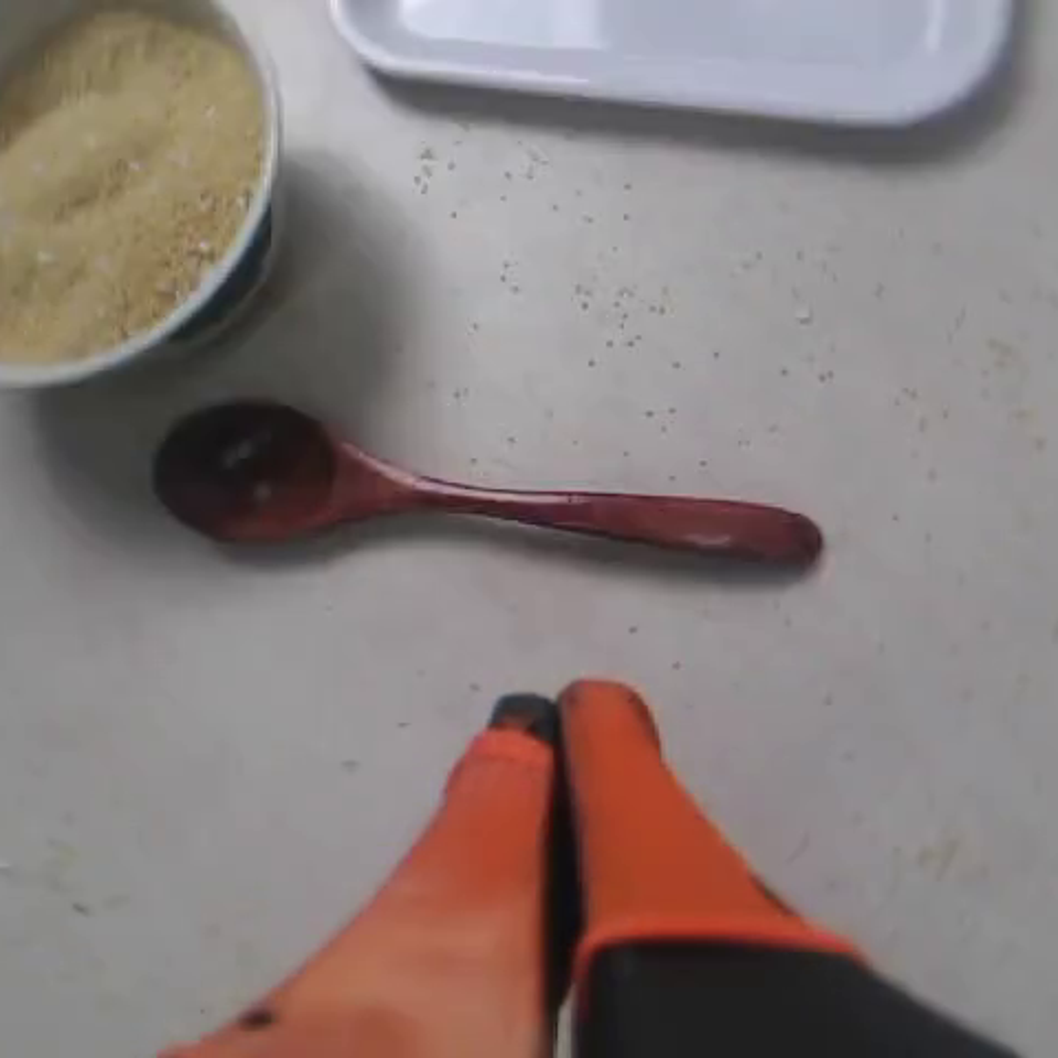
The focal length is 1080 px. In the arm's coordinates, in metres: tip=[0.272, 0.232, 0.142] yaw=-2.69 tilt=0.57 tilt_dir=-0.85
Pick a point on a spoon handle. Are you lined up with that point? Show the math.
Spoon handle: pixel (713, 527)
Going straight down, the gripper lands at: (647, 734)
Offset right in the picture ~ 0.017 m
Offset up in the picture ~ 0.052 m
Picture right, in the arm's axes = (cos(yaw), sin(yaw)) = (cos(-2.69), sin(-2.69)) = (-0.900, -0.436)
Picture up, in the arm's axes = (-sin(yaw), cos(yaw)) = (0.436, -0.900)
Move = offset right * picture right + offset up * picture up = 0.017 * (-0.900, -0.436) + 0.052 * (0.436, -0.900) = (0.007, -0.054) m
Target = tip + move = (0.272, 0.232) + (0.007, -0.054) = (0.279, 0.178) m
Distance to move = sqrt(0.007**2 + (-0.054)**2) = 0.054 m
Lined up (within 0.02 m)? 0.054 >= 0.02, so no
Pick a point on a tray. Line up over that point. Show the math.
Tray: pixel (810, 60)
Going straight down, the gripper lands at: (647, 734)
Offset right in the picture ~ 0.045 m
Offset up in the picture ~ 0.185 m
Picture right, in the arm's axes = (cos(yaw), sin(yaw)) = (cos(-2.69), sin(-2.69)) = (-0.900, -0.436)
Picture up, in the arm's axes = (-sin(yaw), cos(yaw)) = (0.436, -0.900)
Move = offset right * picture right + offset up * picture up = 0.045 * (-0.900, -0.436) + 0.185 * (0.436, -0.900) = (0.040, -0.186) m
Target = tip + move = (0.272, 0.232) + (0.040, -0.186) = (0.312, 0.046) m
Distance to move = sqrt(0.040**2 + (-0.186)**2) = 0.190 m
Lined up before the move (within 0.02 m)? 0.190 >= 0.02, so no
